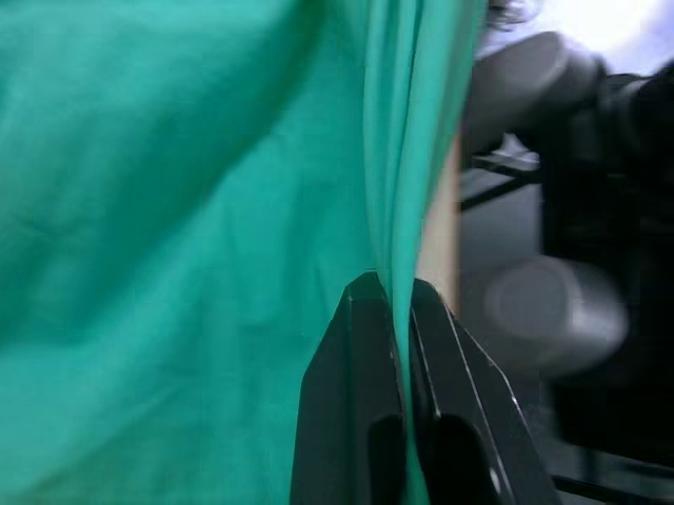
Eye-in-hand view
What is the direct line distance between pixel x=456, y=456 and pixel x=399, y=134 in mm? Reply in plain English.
Measured point to point, pixel x=456, y=456 and pixel x=399, y=134 are 55 mm apart.

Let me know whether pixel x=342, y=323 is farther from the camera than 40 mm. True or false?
true

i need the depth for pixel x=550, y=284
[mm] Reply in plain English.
Pixel x=550, y=284 appears at a camera distance of 304 mm.

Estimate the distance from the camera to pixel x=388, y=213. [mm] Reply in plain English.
By my estimate, pixel x=388, y=213 is 77 mm from the camera.

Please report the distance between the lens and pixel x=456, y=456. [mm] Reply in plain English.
Looking through the camera, pixel x=456, y=456 is about 59 mm away.

